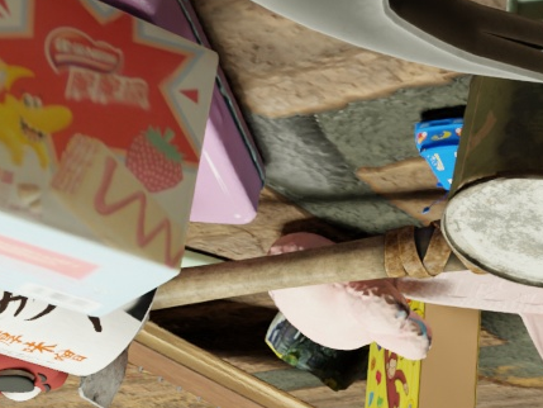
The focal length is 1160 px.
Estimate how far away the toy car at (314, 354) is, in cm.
82.9
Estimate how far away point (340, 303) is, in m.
0.672
